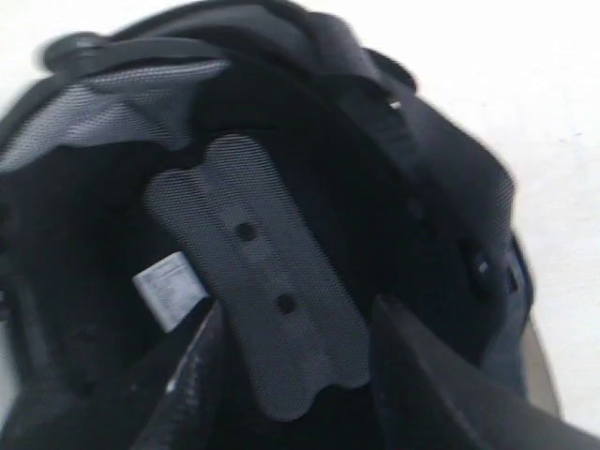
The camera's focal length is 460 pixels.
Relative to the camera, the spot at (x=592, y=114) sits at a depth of 31.6 cm.
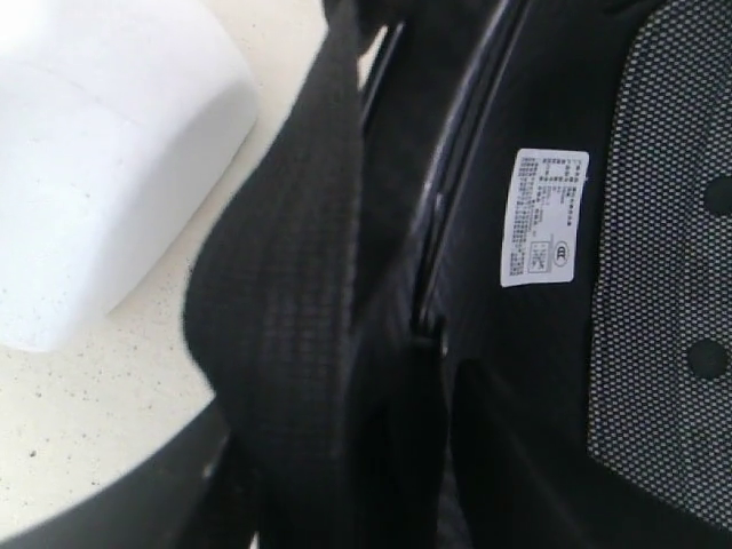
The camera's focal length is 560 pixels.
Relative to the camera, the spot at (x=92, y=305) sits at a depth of 17.1 cm.
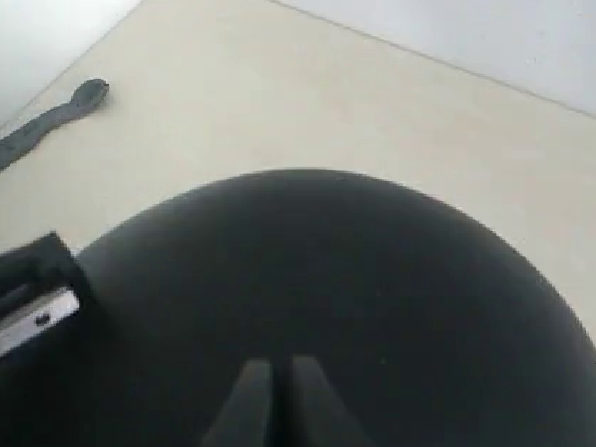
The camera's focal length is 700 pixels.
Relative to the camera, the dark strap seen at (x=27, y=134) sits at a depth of 94.5 cm.
